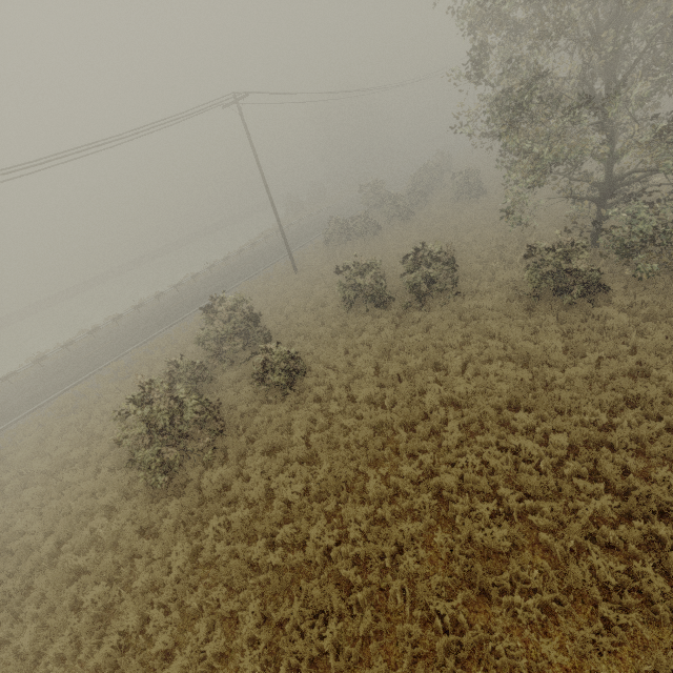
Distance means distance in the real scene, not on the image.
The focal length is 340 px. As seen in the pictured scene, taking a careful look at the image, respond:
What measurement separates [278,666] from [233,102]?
26484 mm

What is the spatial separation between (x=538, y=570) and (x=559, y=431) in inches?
149

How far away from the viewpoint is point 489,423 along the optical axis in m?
9.75

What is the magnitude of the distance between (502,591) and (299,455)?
6.22m

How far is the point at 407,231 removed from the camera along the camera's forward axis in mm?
26609

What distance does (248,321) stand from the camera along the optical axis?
16094mm

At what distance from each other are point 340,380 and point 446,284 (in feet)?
24.5

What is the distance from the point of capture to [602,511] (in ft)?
23.6

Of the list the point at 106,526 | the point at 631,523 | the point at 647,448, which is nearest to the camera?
the point at 631,523

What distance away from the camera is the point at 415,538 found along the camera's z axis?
312 inches

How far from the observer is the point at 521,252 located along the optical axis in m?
17.4

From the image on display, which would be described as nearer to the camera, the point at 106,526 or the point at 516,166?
the point at 106,526

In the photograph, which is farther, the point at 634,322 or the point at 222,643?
the point at 634,322

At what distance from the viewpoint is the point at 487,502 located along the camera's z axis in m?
8.20

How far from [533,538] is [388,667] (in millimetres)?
3876

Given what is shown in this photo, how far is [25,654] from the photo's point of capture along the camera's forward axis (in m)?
8.35

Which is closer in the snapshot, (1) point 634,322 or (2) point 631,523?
(2) point 631,523

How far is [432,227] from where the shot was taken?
88.2ft

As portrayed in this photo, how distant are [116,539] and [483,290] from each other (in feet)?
56.5

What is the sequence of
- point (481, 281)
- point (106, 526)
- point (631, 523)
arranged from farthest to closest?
point (481, 281)
point (106, 526)
point (631, 523)

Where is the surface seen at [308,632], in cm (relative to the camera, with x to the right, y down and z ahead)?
(-55, 588, 668)

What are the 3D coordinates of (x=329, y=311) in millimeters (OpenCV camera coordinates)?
(-382, -1382, 18812)
